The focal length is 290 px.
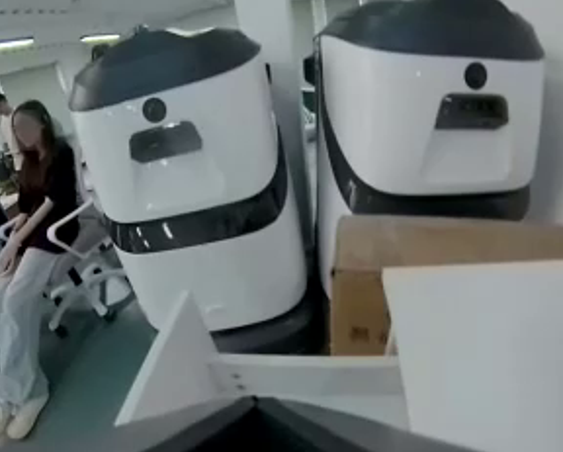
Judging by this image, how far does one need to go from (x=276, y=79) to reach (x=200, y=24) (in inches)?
213.97

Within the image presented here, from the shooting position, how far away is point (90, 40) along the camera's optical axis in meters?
4.264

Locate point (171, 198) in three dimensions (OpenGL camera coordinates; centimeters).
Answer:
(-26.5, 6.9, -68.2)

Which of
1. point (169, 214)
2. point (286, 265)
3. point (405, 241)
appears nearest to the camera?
point (405, 241)

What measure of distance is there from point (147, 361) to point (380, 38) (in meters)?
0.645

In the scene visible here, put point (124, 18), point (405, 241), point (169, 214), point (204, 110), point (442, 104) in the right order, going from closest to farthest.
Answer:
point (405, 241), point (442, 104), point (204, 110), point (169, 214), point (124, 18)

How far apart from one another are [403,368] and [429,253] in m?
0.268

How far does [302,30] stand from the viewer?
5046 millimetres

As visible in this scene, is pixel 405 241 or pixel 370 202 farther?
pixel 370 202

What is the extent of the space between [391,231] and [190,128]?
18.17 inches

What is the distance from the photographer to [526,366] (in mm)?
184

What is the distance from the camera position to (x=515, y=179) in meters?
0.588

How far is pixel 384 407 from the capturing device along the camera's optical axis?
1.135 ft

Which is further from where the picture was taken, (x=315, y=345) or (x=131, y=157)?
(x=315, y=345)

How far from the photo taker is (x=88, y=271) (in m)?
1.463

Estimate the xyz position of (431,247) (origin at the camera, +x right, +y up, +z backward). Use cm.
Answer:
(23.8, -3.1, -44.5)

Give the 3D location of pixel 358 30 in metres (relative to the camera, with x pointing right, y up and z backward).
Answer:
(0.159, 0.399, -0.544)

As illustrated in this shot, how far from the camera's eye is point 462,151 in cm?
57.1

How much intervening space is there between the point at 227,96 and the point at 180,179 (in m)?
0.216

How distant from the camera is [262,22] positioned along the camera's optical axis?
3.600 ft

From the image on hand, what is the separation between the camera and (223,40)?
0.595 meters

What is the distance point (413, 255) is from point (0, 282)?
151.5 centimetres

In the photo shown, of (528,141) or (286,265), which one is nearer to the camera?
(528,141)
